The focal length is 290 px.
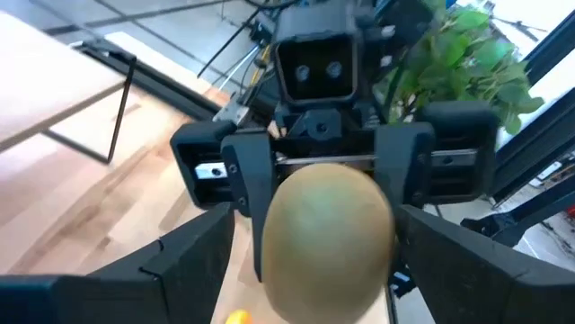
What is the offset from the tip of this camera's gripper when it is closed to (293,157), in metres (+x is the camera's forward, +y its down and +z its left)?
(0.076, -0.024, 0.008)

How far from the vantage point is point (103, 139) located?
455 mm

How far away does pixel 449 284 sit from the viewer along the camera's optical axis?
77 millimetres

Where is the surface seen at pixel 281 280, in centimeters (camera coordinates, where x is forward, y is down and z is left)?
(10.1, 4.0, 0.3)

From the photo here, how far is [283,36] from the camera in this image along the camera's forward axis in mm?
151

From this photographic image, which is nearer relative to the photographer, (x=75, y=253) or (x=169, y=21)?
(x=75, y=253)

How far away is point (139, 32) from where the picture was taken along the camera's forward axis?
8.240 ft

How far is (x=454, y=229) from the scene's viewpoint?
8.3cm

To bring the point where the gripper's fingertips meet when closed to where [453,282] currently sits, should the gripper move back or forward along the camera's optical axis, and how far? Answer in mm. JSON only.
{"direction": "back", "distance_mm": 34}

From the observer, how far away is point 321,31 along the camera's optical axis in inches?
5.87

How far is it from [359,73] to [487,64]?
24.3 cm

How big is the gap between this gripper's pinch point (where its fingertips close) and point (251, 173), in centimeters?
5.9

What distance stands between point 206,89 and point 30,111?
493 millimetres

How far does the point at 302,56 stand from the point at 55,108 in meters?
0.255

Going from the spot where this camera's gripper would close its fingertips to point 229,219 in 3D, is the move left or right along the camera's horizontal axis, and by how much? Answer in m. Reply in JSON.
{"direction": "left", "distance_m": 0.031}

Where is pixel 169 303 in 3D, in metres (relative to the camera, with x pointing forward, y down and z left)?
(0.062, 0.030, 0.026)

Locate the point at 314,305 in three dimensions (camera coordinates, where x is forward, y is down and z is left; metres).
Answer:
(0.098, 0.048, -0.008)

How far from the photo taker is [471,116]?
15.3cm

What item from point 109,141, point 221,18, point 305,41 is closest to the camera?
point 305,41

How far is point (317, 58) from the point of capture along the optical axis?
15.7 cm

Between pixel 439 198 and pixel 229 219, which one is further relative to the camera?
pixel 439 198

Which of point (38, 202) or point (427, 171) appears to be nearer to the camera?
point (427, 171)

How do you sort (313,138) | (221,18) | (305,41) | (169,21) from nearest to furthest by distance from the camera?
(305,41), (313,138), (169,21), (221,18)

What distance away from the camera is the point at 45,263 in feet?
0.996

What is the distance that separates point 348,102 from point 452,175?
7.9cm

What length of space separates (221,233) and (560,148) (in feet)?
13.535

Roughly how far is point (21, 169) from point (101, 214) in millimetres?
110
